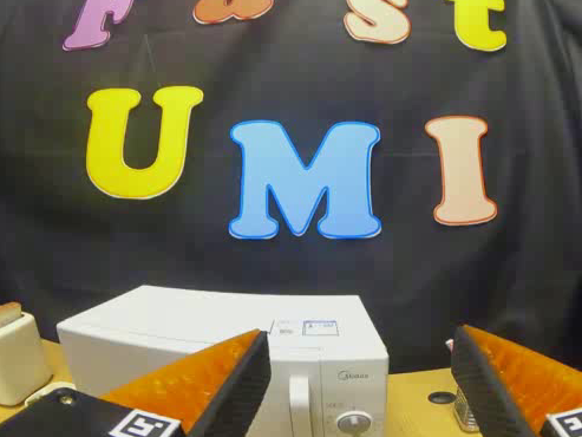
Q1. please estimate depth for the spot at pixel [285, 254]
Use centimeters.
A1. 86.7

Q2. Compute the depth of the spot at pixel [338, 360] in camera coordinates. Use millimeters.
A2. 370

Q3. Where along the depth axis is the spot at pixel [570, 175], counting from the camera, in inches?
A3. 26.9

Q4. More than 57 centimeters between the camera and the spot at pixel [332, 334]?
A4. no

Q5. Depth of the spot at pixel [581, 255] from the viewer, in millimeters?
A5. 654

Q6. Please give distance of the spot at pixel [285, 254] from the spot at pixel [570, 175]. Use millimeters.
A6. 678

